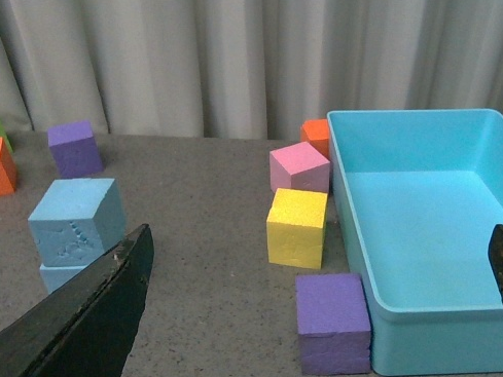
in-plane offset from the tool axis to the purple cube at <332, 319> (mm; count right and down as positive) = [+35, +220]
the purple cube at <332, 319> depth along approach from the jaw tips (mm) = 139
